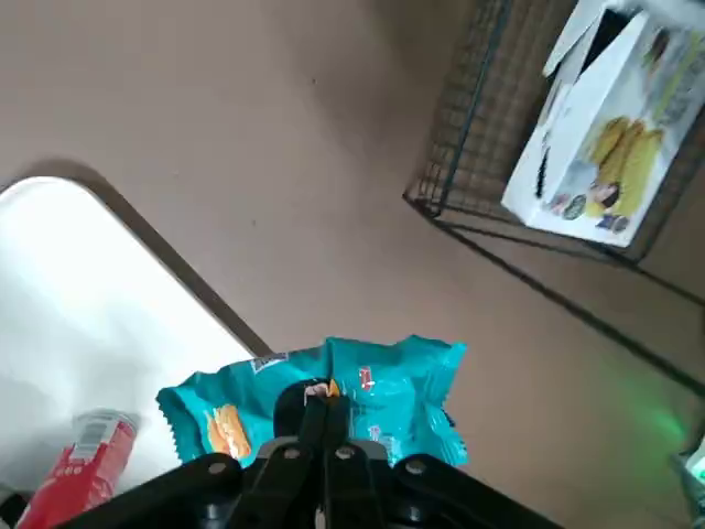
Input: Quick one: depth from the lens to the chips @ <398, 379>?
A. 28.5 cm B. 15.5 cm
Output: B
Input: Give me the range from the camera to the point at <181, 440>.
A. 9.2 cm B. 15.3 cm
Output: B
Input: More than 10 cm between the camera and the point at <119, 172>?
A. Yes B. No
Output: A
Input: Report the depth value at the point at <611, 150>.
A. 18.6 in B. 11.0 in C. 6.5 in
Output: B
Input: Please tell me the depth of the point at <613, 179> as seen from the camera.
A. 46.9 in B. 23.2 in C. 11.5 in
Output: C
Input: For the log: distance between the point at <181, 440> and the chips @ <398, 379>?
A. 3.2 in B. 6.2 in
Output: A
